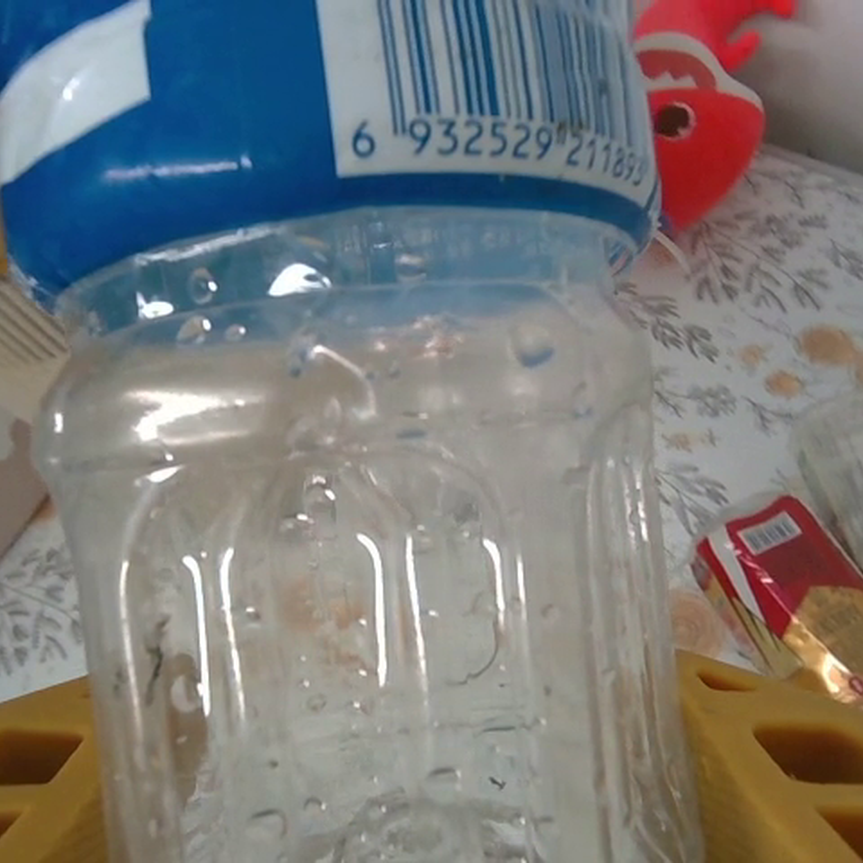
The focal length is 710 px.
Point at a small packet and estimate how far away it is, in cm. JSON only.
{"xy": [788, 592], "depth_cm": 29.9}
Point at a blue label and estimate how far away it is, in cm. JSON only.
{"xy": [160, 121], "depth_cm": 5.7}
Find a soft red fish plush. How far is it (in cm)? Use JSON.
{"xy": [707, 115], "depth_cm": 42.8}
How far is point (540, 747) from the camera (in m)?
0.060
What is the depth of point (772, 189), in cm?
49.7
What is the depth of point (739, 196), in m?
0.502
